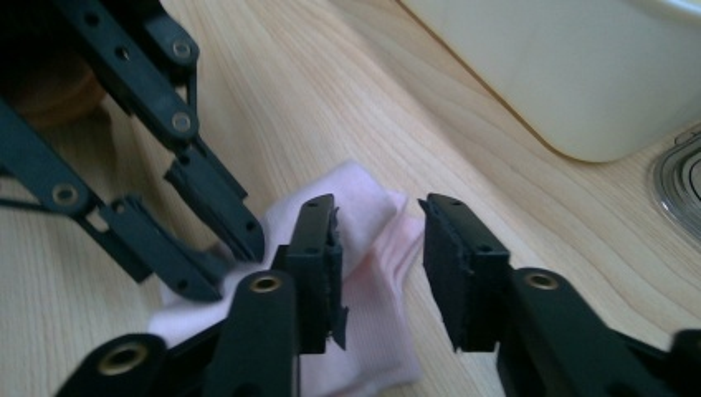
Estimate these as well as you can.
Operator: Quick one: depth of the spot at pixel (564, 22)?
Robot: Approximately 138 millimetres
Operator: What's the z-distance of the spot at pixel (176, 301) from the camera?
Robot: Approximately 109 millimetres
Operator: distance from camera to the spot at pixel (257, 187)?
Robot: Approximately 161 millimetres
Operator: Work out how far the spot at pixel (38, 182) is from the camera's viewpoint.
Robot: Approximately 89 millimetres
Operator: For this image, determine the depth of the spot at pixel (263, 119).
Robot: Approximately 183 millimetres
